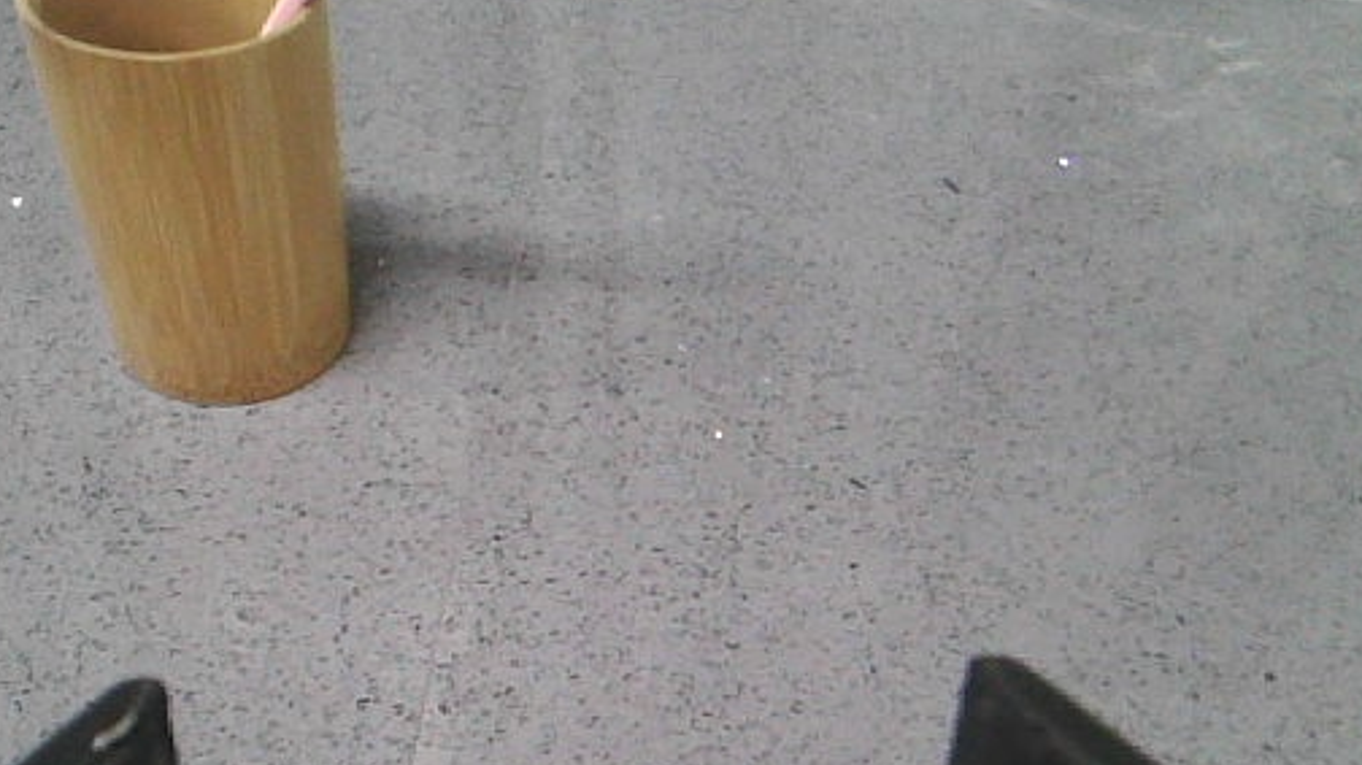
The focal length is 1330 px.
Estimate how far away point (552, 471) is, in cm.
42.2
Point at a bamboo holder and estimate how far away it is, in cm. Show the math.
Pixel: (195, 125)
Edge pixels: (78, 194), (334, 117)
Size in the image = √((334 − 78)² + (194 − 117)²) = 267 px
Actual size ≈ 7.5 cm
Distance from the camera = focal length × actual size ÷ size in the image = 1330 × 7.5 ÷ 267 = 37.4 cm
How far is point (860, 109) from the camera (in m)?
0.580
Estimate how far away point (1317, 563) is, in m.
0.411
